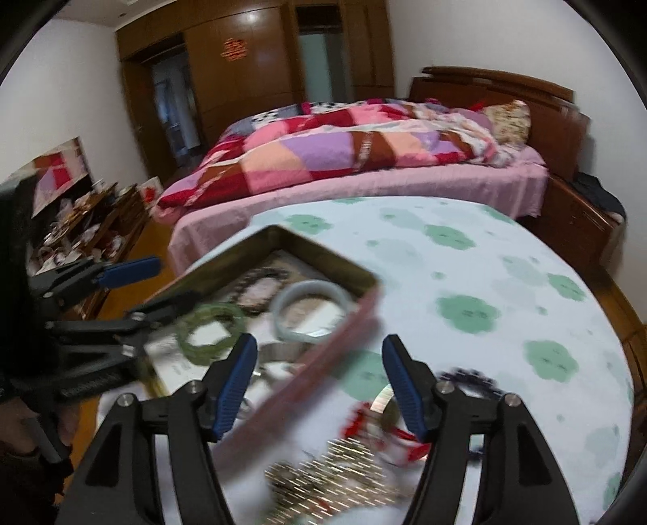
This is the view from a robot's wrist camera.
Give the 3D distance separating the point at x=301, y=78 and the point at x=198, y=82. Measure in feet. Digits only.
4.2
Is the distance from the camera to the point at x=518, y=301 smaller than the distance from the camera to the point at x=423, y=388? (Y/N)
N
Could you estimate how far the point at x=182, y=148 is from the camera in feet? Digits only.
11.5
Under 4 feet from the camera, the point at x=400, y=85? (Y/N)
N
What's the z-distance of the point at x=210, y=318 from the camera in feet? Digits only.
0.8
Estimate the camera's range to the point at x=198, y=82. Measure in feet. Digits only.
6.8
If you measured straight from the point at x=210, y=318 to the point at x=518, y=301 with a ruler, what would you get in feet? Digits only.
1.1
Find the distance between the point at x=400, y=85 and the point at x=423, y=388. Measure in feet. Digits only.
12.1
